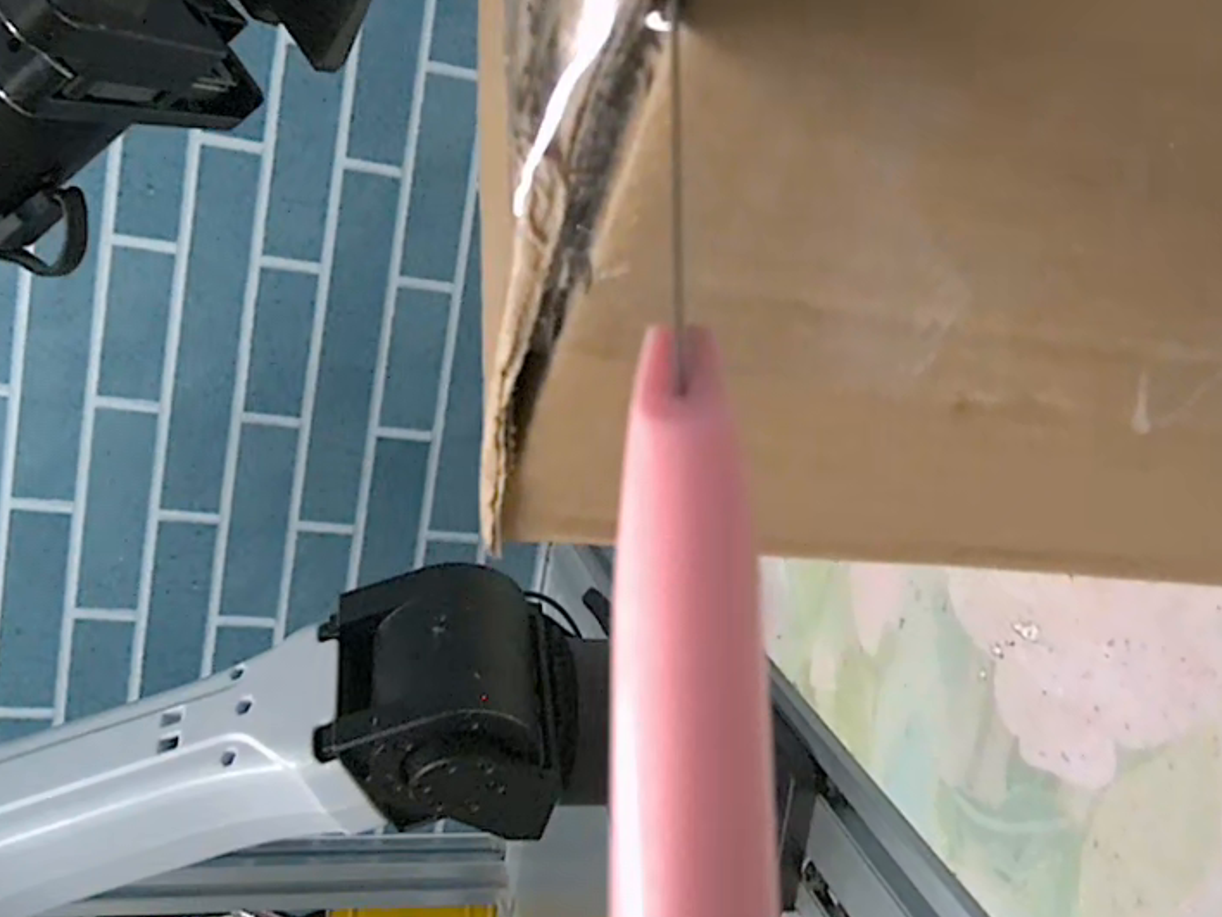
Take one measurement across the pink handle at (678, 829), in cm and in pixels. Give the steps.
True size ≈ 1.1 cm
Edges: (611, 829), (774, 829)
Apparent size = 774 − 611 = 163 px
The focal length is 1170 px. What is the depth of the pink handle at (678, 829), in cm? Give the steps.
Depth = focal length × true size / apparent size = 1170 × 1.1 / 163 = 7.9 cm
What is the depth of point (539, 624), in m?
0.465
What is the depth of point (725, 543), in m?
0.084
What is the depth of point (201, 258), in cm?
70.0
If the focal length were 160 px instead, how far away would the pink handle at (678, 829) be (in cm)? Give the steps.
Depth = focal length × true size / apparent size = 160 × 1.1 / 163 = 1.1 cm
